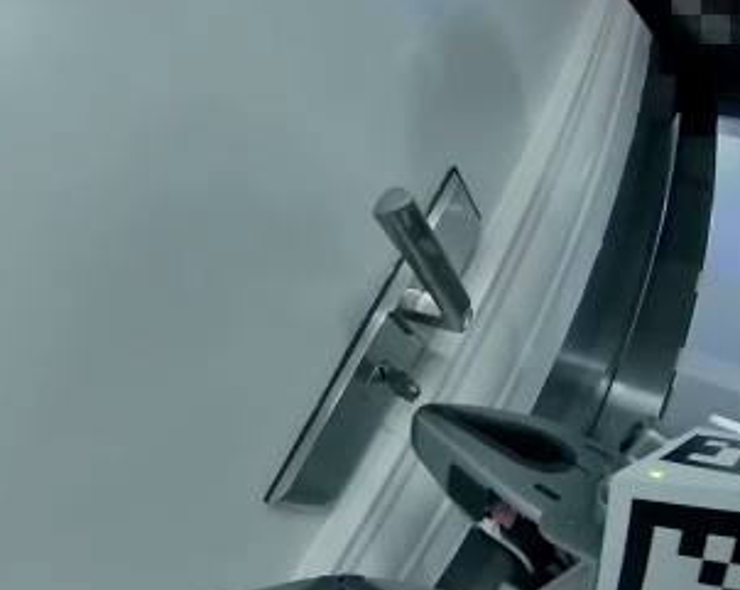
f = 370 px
In terms of distance to the camera, between the small stub at <393, 380> and the surface at <628, 209> the larger belongs to the surface at <628, 209>.
The surface at <69, 380> has a depth from the camera of 6 inches.
The surface at <263, 503> lies at roughly 10 inches from the camera.
In the depth comparison of the surface at <246, 515> and the surface at <62, 135>, the closer one is the surface at <62, 135>.
